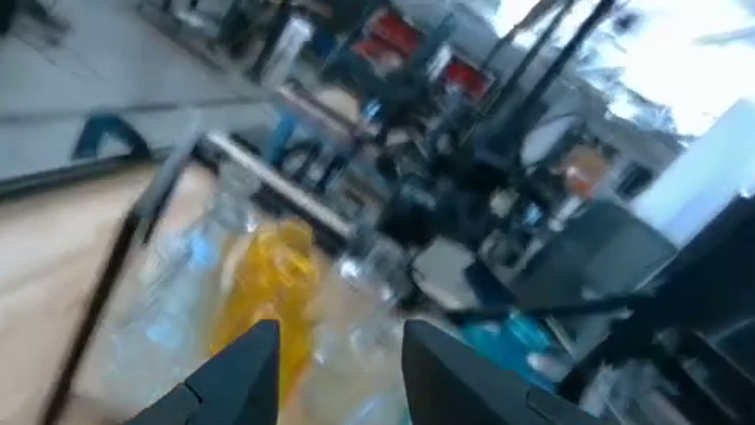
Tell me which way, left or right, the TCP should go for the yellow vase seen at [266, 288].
left
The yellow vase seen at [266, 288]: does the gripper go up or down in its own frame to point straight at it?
down
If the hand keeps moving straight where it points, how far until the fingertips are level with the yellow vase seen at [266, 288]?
25.6 cm
